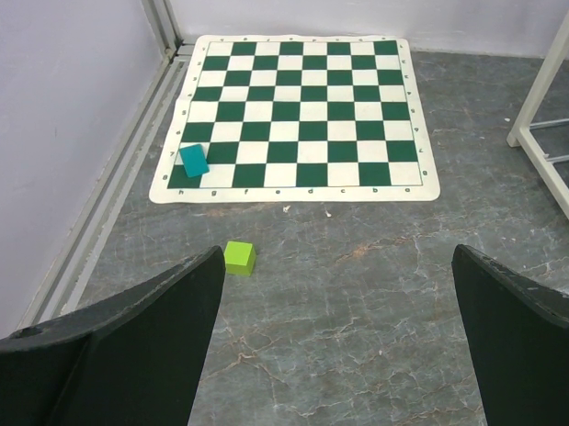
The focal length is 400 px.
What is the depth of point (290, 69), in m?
0.589
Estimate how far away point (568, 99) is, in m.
0.566
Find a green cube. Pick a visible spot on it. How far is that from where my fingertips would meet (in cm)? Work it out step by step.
Where the fingertips would meet: pixel (338, 256), depth ≈ 14.9 cm
Green cube: pixel (238, 253), depth ≈ 38.3 cm
Ahead = object depth − fingertip depth = 38.3 − 14.9 = 23.4 cm
Right of the fingertips ≈ -9.9 cm
Down from the fingertips ≈ 2.6 cm
Distance = √(ahead² + right² + down²) = √(23.4² + (-9.9)² + 2.6²) = 25.5 cm
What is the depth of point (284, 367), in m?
0.346
